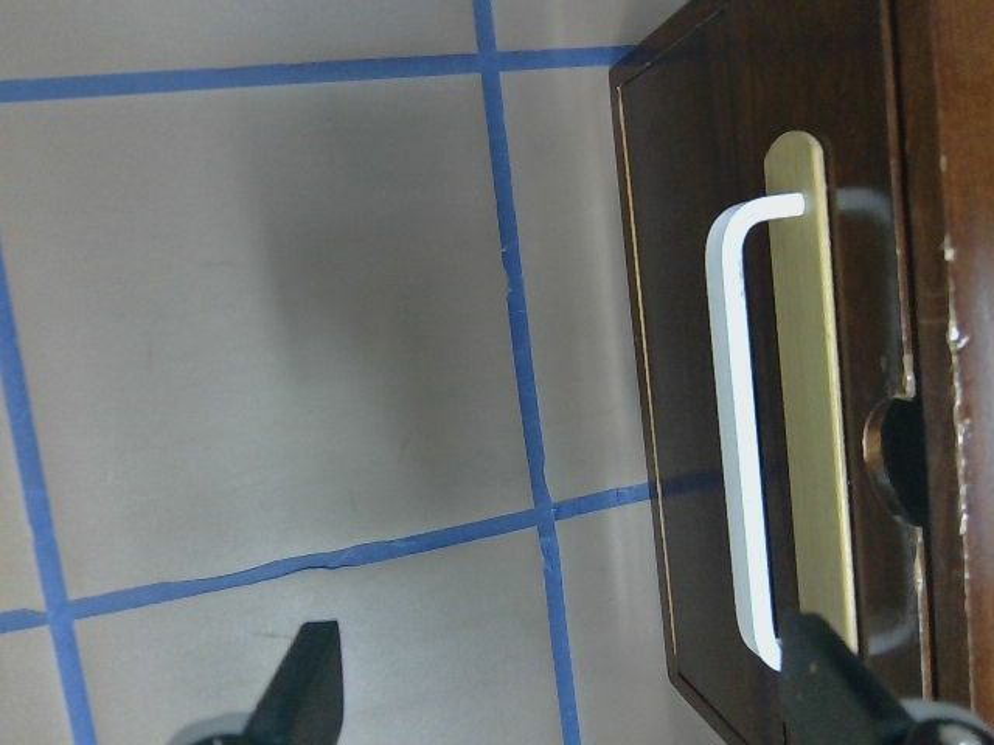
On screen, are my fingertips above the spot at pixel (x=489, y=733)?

yes

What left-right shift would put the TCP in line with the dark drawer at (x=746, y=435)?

right: 69 mm

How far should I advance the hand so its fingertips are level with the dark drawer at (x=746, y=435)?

87 mm

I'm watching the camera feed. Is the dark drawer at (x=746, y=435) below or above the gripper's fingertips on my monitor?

above

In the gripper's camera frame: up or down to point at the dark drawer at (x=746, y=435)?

up

